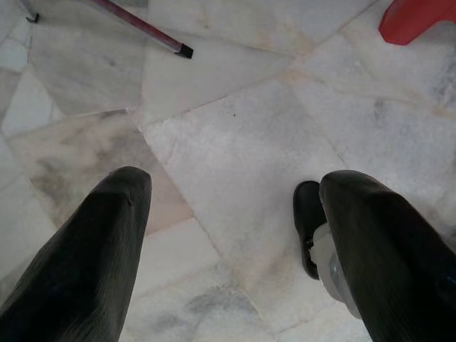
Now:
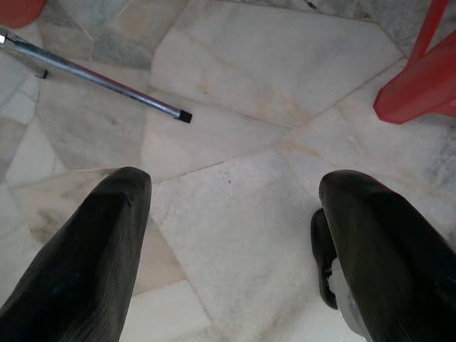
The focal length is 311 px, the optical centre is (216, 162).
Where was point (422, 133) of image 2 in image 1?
[428, 54]
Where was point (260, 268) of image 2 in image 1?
[269, 199]
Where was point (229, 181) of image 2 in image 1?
[234, 114]
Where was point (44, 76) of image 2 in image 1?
[36, 20]
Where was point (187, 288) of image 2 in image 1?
[194, 225]
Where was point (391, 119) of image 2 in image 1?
[397, 40]
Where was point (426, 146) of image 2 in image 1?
[432, 67]
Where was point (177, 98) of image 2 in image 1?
[176, 33]
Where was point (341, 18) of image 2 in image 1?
out of view
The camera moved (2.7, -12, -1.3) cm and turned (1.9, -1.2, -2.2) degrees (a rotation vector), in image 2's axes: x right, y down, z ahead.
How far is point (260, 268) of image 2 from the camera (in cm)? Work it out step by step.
Same point in image 1: (269, 199)
Lens distortion: small
With the camera's turn undone = (269, 199) rotated by (-1.9, 1.2, 2.2) degrees = (274, 212)
Disparity in y = 212 - 268 = -56 px
Pixels from centre = 212 - 162 = 50 px
Depth = (focal length * move down - pixels from centre * move ahead) / disparity = (311 * (-12) - 50 * (-1.3)) / (-56) = (-3732 - (-65)) / (-56) = -3667 / (-56) = 65.5 cm
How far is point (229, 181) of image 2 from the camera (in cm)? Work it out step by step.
Same point in image 1: (234, 114)
Lens distortion: small
With the camera's turn undone = (234, 114) rotated by (-1.9, 1.2, 2.2) degrees = (242, 125)
Disparity in y = 125 - 181 = -56 px
Pixels from centre = 125 - 162 = -37 px
Depth = (focal length * move down - pixels from centre * move ahead) / disparity = (311 * (-12) - (-37) * (-1.3)) / (-56) = (-3732 - 48.1) / (-56) = -3780.1 / (-56) = 67.5 cm
